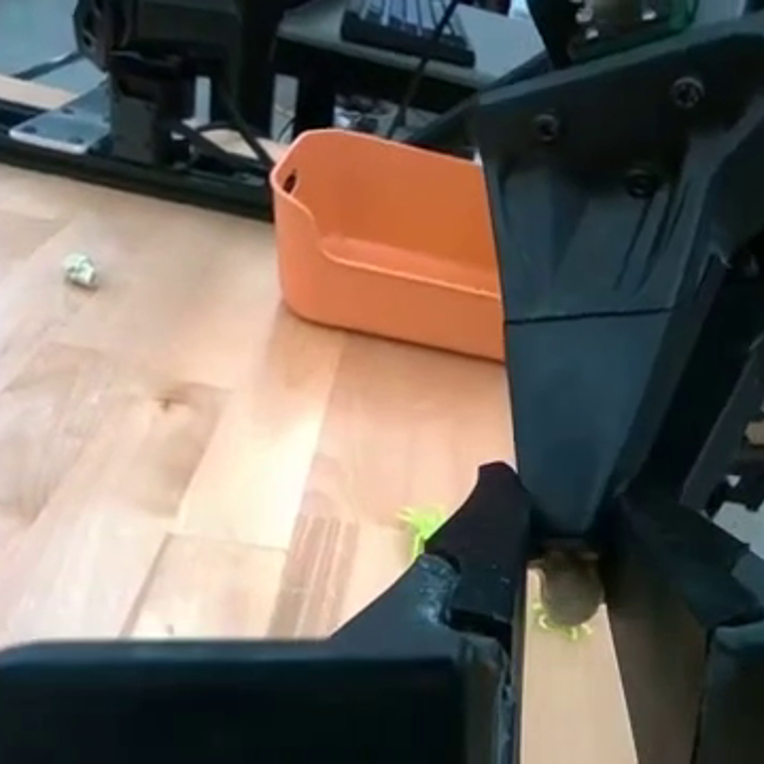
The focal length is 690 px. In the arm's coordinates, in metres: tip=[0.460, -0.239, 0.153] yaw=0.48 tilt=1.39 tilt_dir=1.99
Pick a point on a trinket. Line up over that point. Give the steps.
Trinket: at (567, 578)
Where the gripper would land: (548, 507)
Gap right in the picture ≈ 0.002 m
Gap up in the picture ≈ -0.014 m
Picture right, in the arm's axes = (cos(yaw), sin(yaw)) = (cos(0.48), sin(0.48)) = (0.887, 0.462)
Picture up, in the arm's axes = (-sin(yaw), cos(yaw)) = (-0.462, 0.887)
Move = gap right * picture right + gap up * picture up = 0.002 * (0.887, 0.462) + (-0.014) * (-0.462, 0.887) = (0.008, -0.011) m
New position = tip + move = (0.460, -0.239) + (0.008, -0.011) = (0.468, -0.250) m
Length of the move = sqrt(0.008^2 + (-0.011)^2) = 0.014 m
Lined up to begin with (within 0.02 m)? 0.014 < 0.02, so yes
